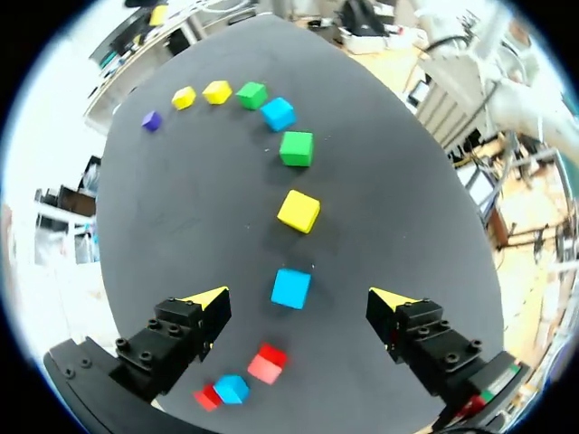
Q: Is the yellow cube near (298,212) more than 60 millimeters in width?
A: Yes
B: No
A: B
Q: Measure the yellow cube near (298,212) to the green cube near (296,149), straight line.
A: 69 millimeters
B: 143 millimeters
A: A
Q: Please tell me the depth of the blue cube near (278,110) as seen from the camera.
A: 206 millimeters
B: 100 millimeters
A: A
